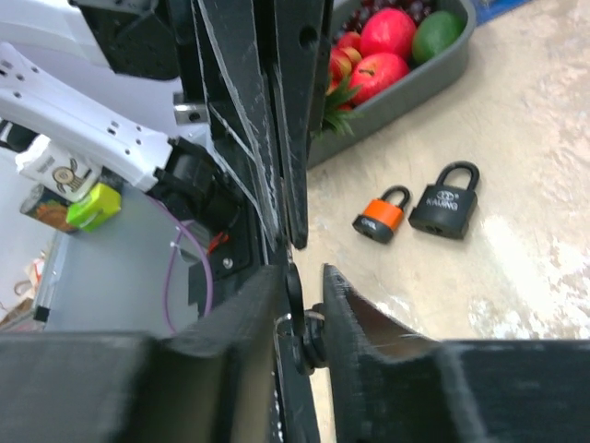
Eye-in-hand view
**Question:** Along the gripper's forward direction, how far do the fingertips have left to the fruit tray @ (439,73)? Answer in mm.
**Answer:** It's 336 mm.

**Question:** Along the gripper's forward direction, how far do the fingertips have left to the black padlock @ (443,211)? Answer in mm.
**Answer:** It's 160 mm.

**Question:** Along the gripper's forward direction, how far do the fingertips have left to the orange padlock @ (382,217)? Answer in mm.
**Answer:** It's 183 mm.

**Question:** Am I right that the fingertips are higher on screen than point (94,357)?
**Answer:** Yes.

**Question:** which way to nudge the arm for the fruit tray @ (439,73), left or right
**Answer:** Confirmed: right.

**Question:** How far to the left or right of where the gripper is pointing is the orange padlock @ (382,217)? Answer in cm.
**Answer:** That's 8.9 cm to the right.

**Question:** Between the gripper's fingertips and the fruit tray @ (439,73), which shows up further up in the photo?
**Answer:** In the photo, the fruit tray @ (439,73) appears further up.

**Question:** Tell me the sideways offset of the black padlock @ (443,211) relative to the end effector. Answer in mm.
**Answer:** That's 142 mm to the right.

